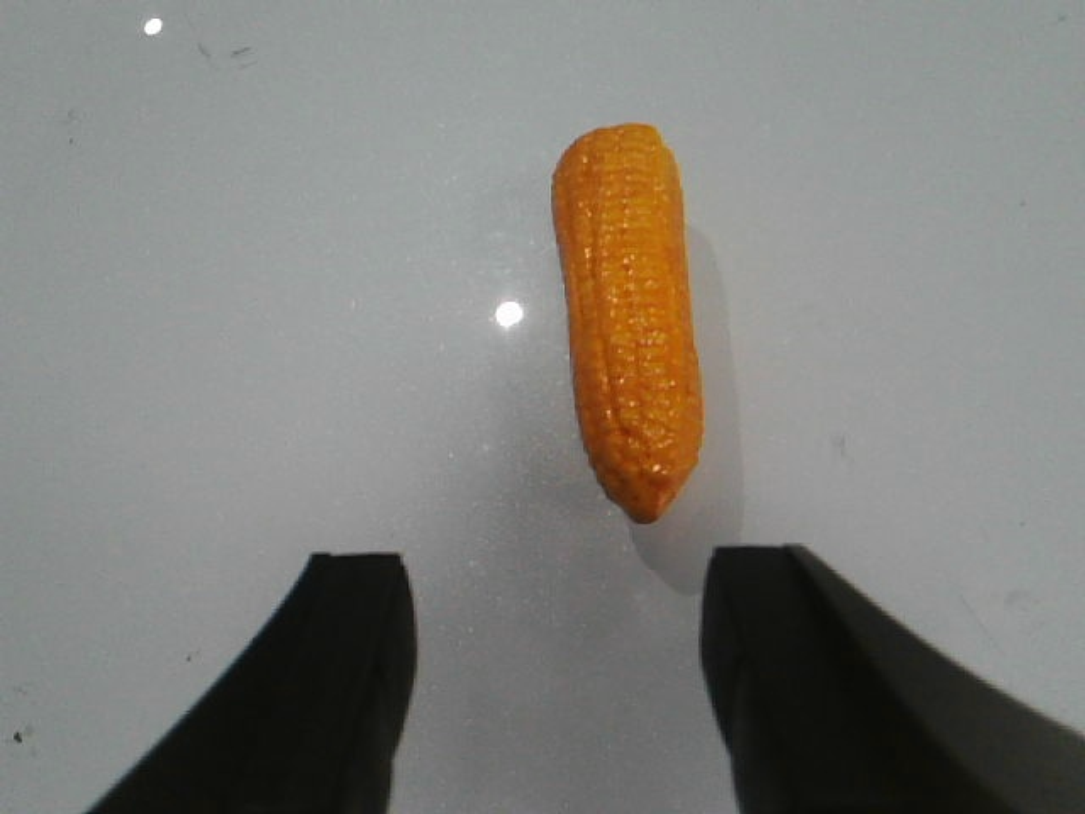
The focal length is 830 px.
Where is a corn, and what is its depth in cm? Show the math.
Position in the image: (619, 228)
Endpoints: (608, 128), (654, 520)
Size in the image = √((654 - 608)² + (520 - 128)²) = 395 px
Physical size ≈ 13.1 cm
Distance = focal length × physical size / size in the image = 830 × 13.1 / 395 = 27.5 cm
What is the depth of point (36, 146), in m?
0.408
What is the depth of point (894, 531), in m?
0.248
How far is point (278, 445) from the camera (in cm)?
30.7
